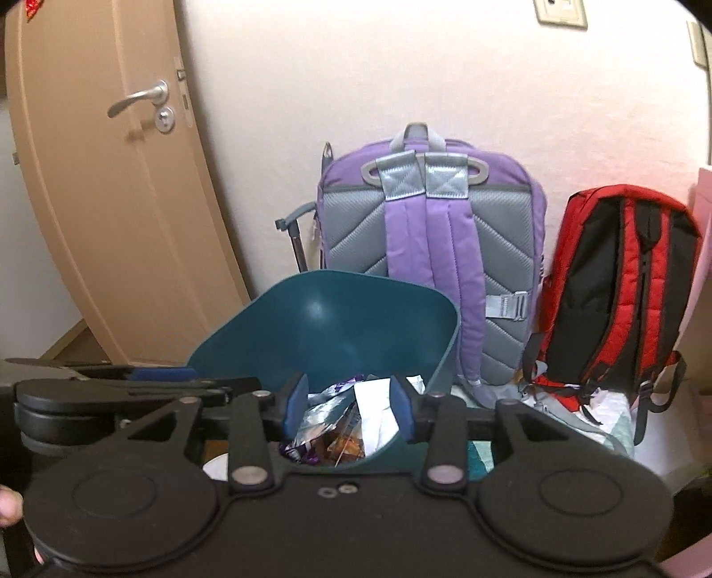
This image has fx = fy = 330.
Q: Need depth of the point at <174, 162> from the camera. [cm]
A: 57.6 centimetres
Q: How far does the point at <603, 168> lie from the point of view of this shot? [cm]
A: 38.1 centimetres
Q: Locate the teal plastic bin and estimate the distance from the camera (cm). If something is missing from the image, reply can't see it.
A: <338, 320>, 42.8 centimetres
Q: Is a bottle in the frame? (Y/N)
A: N
